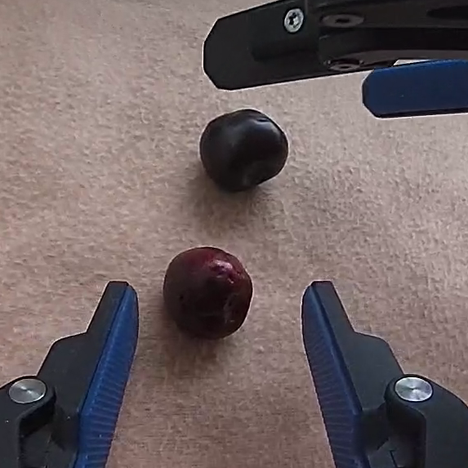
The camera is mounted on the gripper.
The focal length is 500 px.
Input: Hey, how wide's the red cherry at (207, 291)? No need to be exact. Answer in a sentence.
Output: I'd say 1 inch.
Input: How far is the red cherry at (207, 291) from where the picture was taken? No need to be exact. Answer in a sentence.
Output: The red cherry at (207, 291) sits about 5 inches away.
